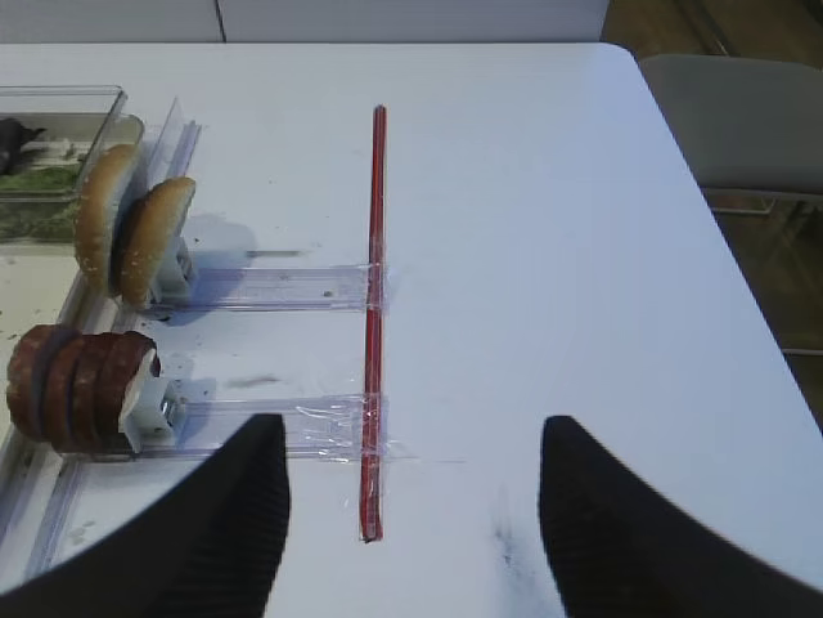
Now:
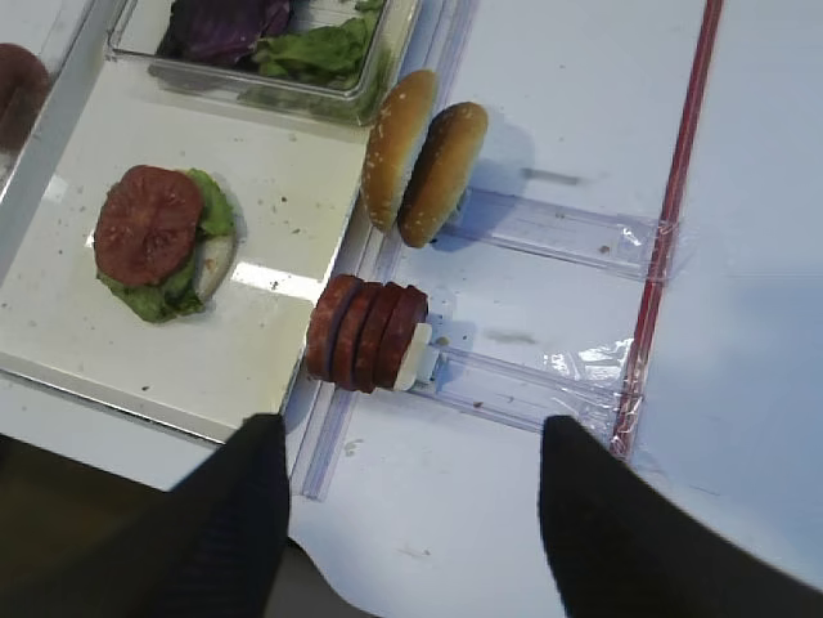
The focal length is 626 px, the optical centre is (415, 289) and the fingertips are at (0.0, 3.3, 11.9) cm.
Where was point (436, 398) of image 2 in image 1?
[179, 453]
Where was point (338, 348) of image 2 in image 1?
[49, 387]
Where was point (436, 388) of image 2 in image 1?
[177, 440]
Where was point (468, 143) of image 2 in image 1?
[176, 192]
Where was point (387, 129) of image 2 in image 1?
[92, 175]
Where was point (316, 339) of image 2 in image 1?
[20, 372]
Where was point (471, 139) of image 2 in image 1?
[178, 189]
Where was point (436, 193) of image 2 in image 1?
[148, 230]
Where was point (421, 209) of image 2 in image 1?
[135, 249]
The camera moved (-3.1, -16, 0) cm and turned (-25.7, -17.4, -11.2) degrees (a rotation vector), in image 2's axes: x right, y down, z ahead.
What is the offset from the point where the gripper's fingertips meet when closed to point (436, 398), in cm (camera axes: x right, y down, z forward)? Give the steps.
In image 1: (179, 453)
Lens distortion: small
Corrected for the turn = (179, 453) rotated by (25.7, 17.4, 11.2) degrees = (383, 138)
Disparity in y = 138 - 398 = -260 px
Pixels from centre = 138 - 289 = -151 px
Depth = (focal length · move down - pixels from centre · move ahead) / disparity = (626 · (-16) - (-151) · 0) / (-260) = (-10016 - 0) / (-260) = -10016 / (-260) = 38.5 cm
Right of the camera = (x - centre x) · depth / focal length = (436 - 415) · 38.5 / 626 = 1.3 cm
Down from the camera = (y - centre y) · depth / focal length = (398 - 289) · 38.5 / 626 = 6.7 cm
From the fingertips = (right, down, depth) - fingertips = (1.3, 6.7, 38.5) - (0.0, 3.3, 11.9) = (1.3, 3.4, 26.6) cm
Is that point where the fingertips would close? no
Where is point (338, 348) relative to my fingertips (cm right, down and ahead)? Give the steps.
In image 1: (49, 387)
Lens distortion: small
Corrected for the turn = (49, 387) rotated by (25.7, 17.4, 11.2) degrees = (277, 53)
Disparity in y = 53 - 348 = -295 px
Pixels from centre = 53 - 289 = -236 px
Depth = (focal length · move down - pixels from centre · move ahead) / disparity = (626 · (-16) - (-236) · 0) / (-295) = (-10016 - 0) / (-295) = -10016 / (-295) = 34.0 cm
Right of the camera = (x - centre x) · depth / focal length = (338 - 415) · 34.0 / 626 = -4.2 cm
Down from the camera = (y - centre y) · depth / focal length = (348 - 289) · 34.0 / 626 = 3.2 cm
From the fingertips = (right, down, depth) - fingertips = (-4.2, 3.2, 34.0) - (0.0, 3.3, 11.9) = (-4.2, -0.1, 22.1) cm
Is that point where the fingertips would close? no
